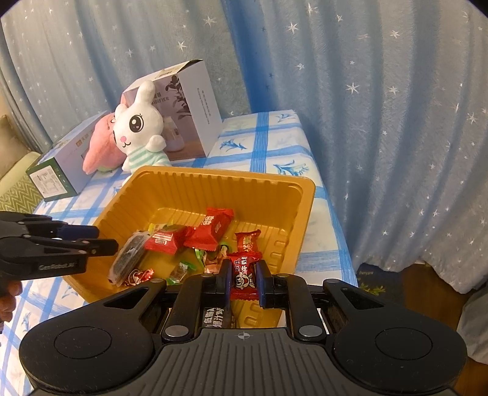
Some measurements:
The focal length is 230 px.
> For a loop over y counting down from height-1 in top-left-origin pixel coordinates, which is reached first, the red candy located at column 206, row 238 or the pink plush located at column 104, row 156?
the red candy
> Suppose we store range-from-camera for the red candy located at column 206, row 238 and the pink plush. Which gets the minimum of the two ranges, the pink plush or the red candy located at column 206, row 238?
the red candy
> Would sliding the red candy located at column 206, row 238 rightward in the image start closing the horizontal gap to the pink plush?
no
> If this image were projected onto a thin screen and watched from in front of the screen, would the pink plush appear to the right or left of the red candy located at column 206, row 238?
left
